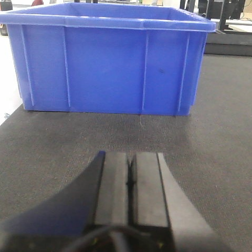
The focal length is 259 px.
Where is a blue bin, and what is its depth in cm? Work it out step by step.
Location: (105, 63)
Edges: (12, 55), (201, 61)
Span in pixels = √((201 - 12)² + (61 - 55)²) = 189 px
Real span ≈ 32.2 cm
Depth = focal length × real span / span in pixels = 259 × 32.2 / 189 = 44.1 cm
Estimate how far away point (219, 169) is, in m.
0.346
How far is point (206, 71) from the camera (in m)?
0.793
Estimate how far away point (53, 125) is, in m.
0.439
